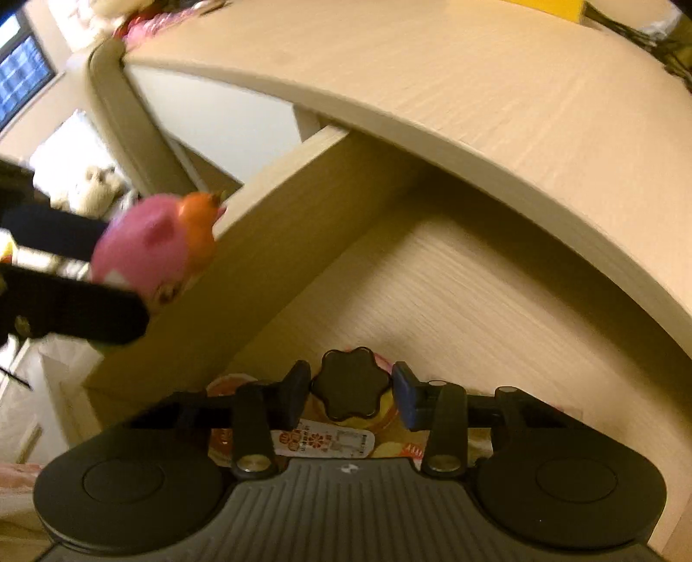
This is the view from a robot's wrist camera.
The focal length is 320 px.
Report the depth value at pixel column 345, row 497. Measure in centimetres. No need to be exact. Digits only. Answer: 5
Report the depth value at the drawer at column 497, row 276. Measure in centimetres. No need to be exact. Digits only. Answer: 22
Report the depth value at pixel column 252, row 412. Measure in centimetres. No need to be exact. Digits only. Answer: 8
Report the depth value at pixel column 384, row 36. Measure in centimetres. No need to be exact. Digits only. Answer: 19
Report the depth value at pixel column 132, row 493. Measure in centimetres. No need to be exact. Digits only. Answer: 4
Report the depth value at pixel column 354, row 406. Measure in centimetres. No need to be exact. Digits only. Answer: 13
